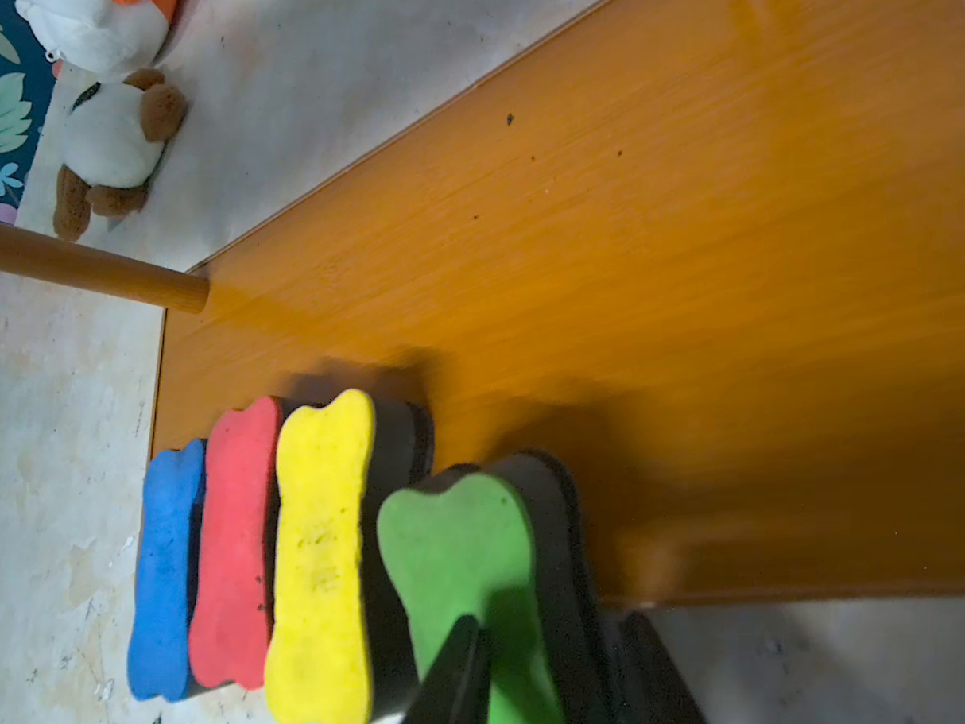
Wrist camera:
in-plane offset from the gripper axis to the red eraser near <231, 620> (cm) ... 8.1 left; 3.8 down
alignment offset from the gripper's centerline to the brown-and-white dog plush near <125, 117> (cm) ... 23.1 left; 5.8 up
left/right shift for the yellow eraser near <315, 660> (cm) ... 5.0 left
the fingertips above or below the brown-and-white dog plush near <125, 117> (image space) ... below
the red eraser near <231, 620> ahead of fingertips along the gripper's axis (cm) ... 3.3
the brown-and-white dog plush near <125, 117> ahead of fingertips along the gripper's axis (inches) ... 10.0
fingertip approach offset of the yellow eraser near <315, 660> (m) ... 0.015
